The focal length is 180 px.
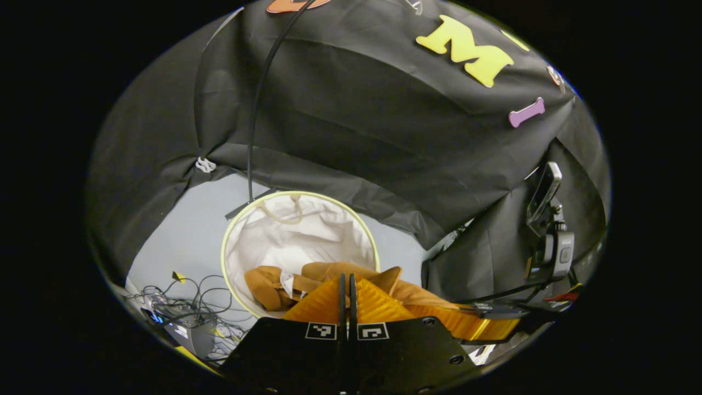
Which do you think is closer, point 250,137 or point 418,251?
point 250,137

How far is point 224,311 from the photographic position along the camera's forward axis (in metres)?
0.462

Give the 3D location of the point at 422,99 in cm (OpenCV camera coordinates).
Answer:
(24.8, -39.7, 47.5)

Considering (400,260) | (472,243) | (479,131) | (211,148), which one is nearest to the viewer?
(479,131)

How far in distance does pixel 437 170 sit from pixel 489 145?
0.946 ft

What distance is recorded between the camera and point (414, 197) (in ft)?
2.959

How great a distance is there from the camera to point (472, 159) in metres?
0.625

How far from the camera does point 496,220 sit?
68.9 cm

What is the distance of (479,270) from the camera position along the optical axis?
0.675 meters

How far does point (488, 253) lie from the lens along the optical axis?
26.53 inches

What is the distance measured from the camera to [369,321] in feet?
0.264

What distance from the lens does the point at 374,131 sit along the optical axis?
62.8 cm

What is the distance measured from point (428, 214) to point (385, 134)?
609 millimetres

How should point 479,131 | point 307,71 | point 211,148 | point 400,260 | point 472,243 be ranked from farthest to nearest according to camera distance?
point 400,260, point 472,243, point 211,148, point 479,131, point 307,71

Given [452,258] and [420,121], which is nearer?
[420,121]

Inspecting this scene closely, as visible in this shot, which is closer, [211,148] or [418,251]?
[211,148]

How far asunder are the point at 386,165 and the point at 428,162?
194 mm

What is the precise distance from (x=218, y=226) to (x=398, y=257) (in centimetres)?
105.5

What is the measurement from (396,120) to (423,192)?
45.2 cm

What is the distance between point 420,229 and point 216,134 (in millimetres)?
1308

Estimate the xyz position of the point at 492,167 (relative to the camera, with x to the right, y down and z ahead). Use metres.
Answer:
(0.666, -0.176, 0.607)

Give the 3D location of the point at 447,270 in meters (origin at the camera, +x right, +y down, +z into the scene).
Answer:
(0.600, 0.488, 0.888)

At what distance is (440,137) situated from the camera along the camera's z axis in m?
0.590
